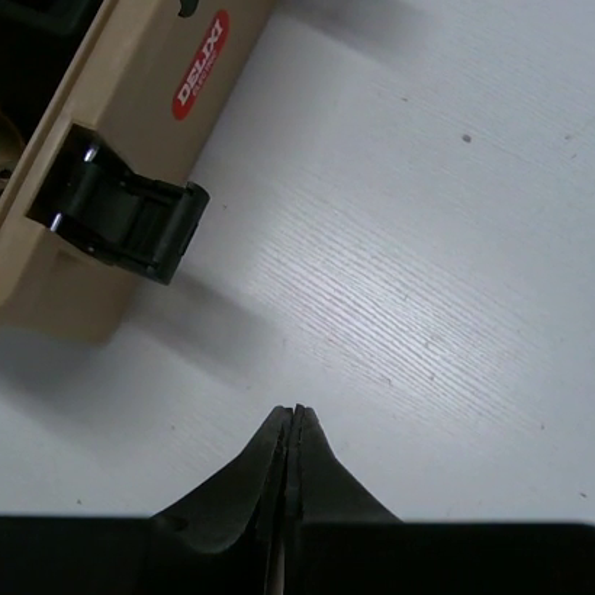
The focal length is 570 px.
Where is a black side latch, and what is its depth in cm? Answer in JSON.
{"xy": [132, 221], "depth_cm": 29.8}
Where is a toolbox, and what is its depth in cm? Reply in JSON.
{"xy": [74, 108], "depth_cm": 25.9}
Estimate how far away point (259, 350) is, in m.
0.414
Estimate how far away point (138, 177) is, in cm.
29.7
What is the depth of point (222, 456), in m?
0.407
